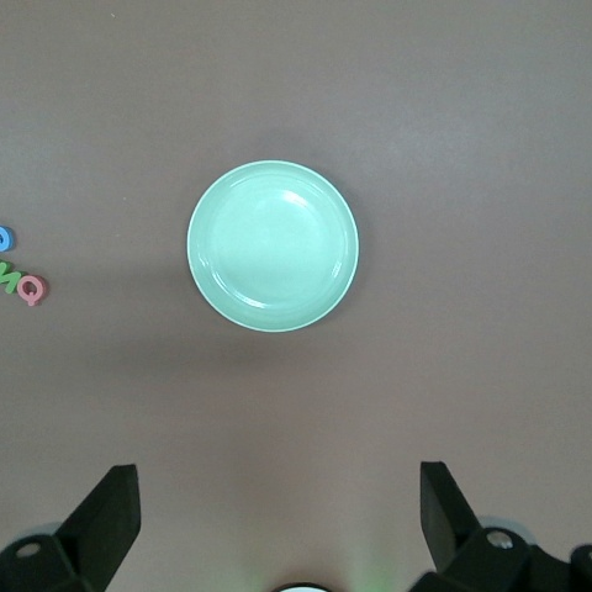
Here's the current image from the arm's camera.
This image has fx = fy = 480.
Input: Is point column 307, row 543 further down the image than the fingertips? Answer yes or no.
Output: Yes.
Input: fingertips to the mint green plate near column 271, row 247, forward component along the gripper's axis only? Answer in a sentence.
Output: Looking down the gripper's axis, the fingertips are behind the mint green plate near column 271, row 247 by 16.6 inches.
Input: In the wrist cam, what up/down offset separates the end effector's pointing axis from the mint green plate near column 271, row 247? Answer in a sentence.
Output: In tool coordinates, the vertical delta from the gripper's pointing axis to the mint green plate near column 271, row 247 is 2.8 inches up.
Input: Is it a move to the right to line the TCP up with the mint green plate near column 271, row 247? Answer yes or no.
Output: No
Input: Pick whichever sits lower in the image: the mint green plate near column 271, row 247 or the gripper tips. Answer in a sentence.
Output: In the image, the gripper tips appear lower than the mint green plate near column 271, row 247.
